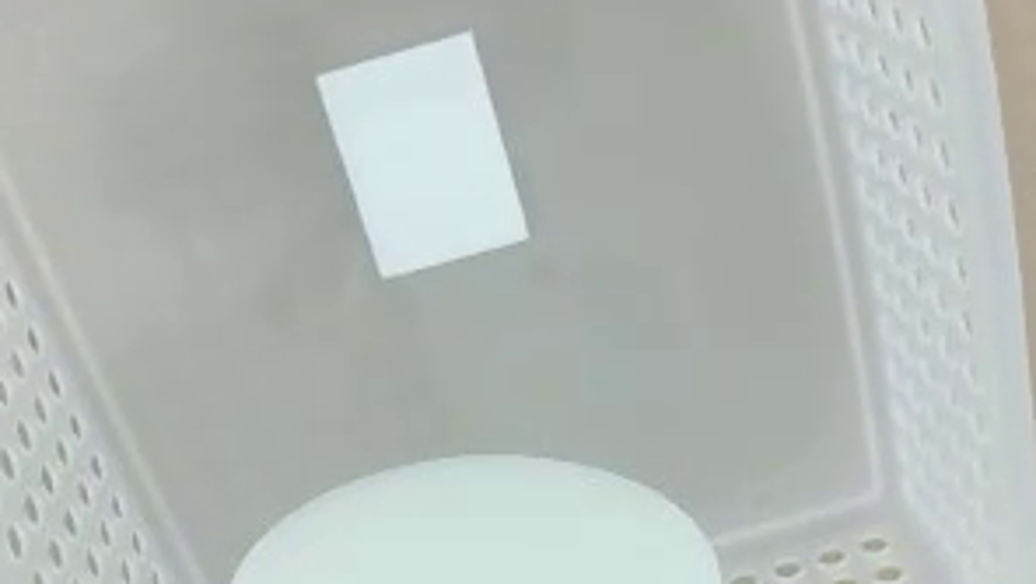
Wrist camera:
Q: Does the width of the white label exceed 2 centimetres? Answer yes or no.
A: yes
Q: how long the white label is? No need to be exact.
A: 5 centimetres
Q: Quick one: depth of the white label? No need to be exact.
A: 28 centimetres
